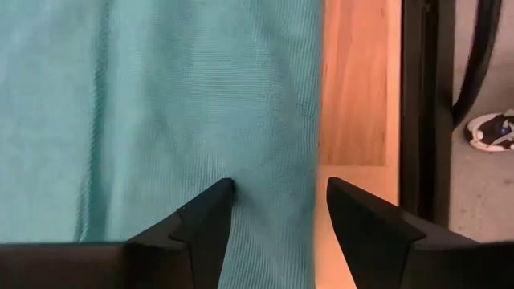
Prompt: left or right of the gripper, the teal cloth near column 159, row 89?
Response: left

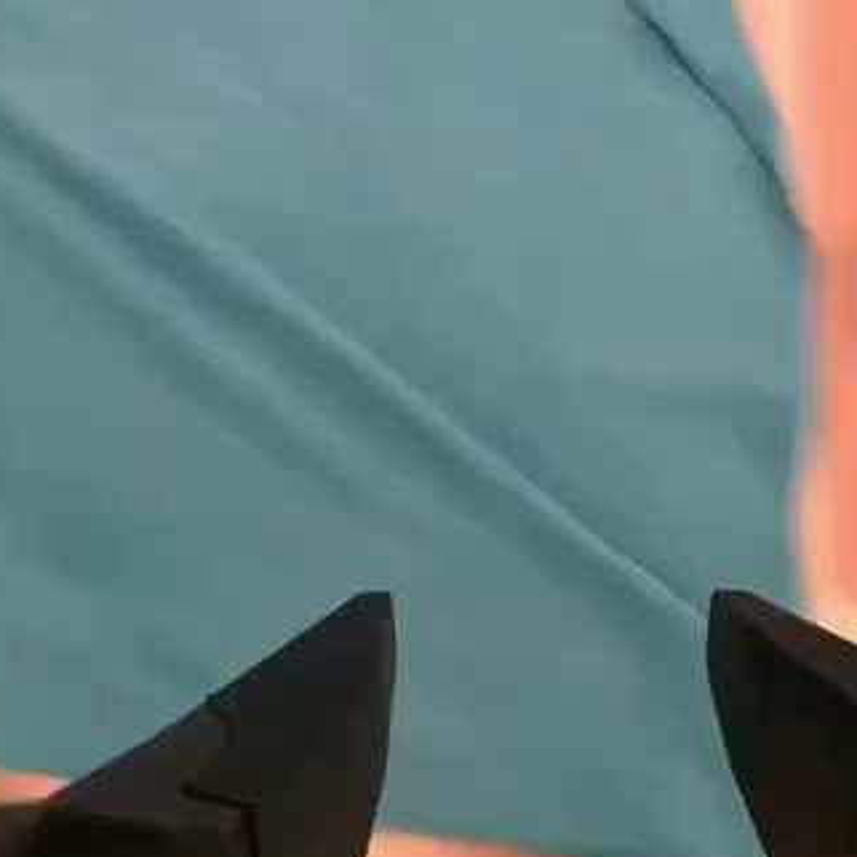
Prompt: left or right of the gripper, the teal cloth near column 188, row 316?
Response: left

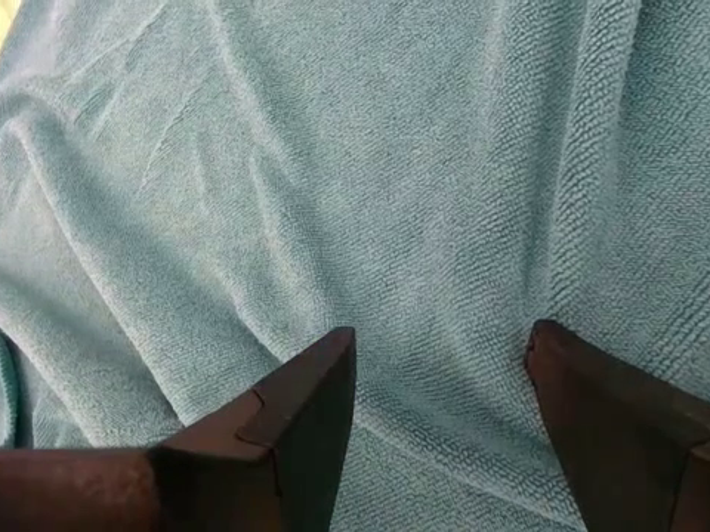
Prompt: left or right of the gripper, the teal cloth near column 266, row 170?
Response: left

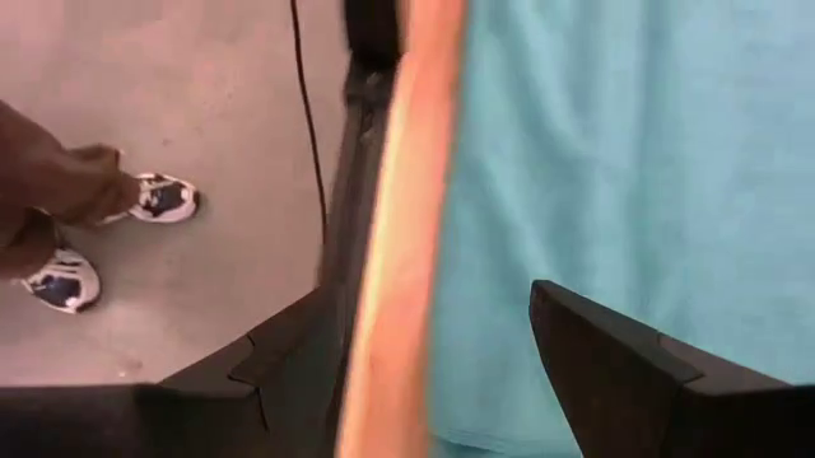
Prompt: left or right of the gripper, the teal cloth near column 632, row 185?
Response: right

